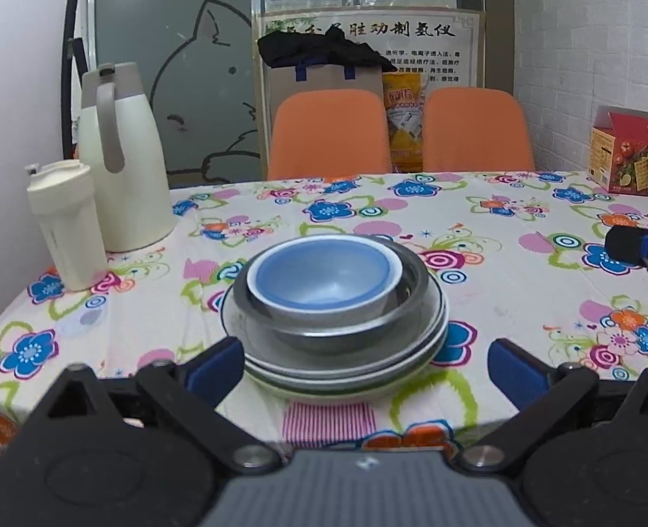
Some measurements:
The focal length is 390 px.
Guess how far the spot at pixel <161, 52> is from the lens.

It's about 58.0 inches away.

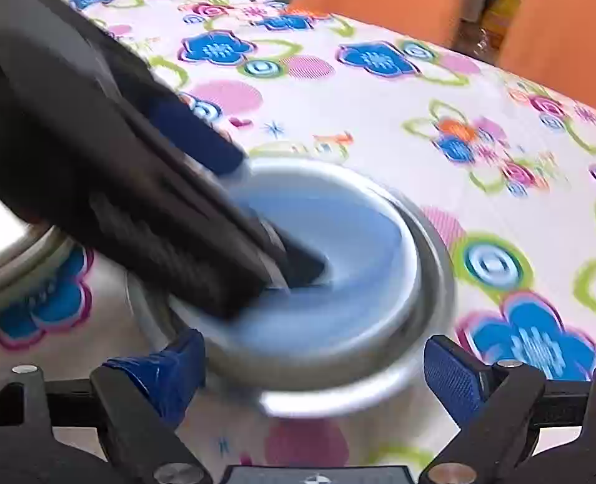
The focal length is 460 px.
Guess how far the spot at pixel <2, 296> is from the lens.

It's about 8.0 inches away.

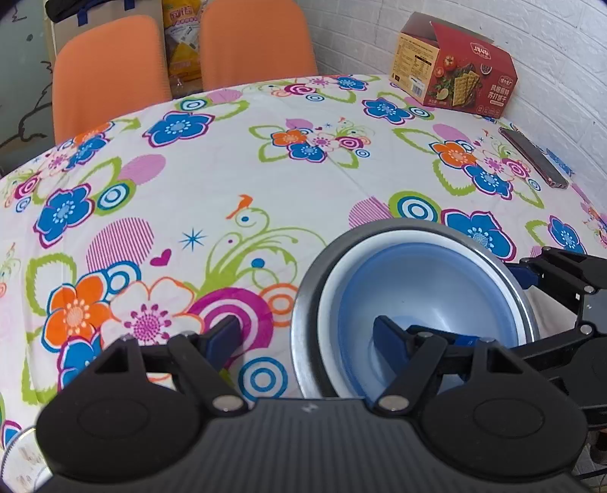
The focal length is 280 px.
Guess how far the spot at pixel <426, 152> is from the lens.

It's about 12.1 inches away.

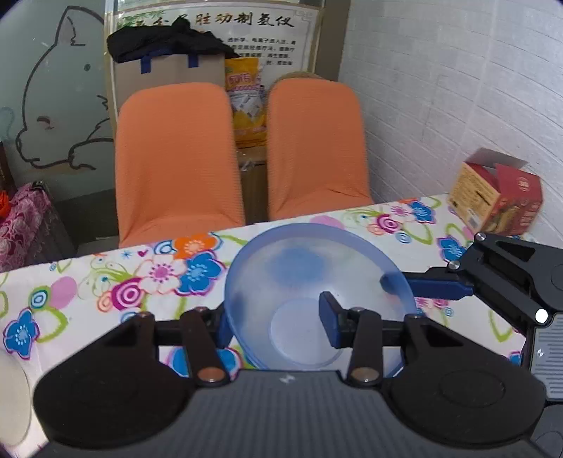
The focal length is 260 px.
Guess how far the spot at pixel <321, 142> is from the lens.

It's about 32.6 inches away.

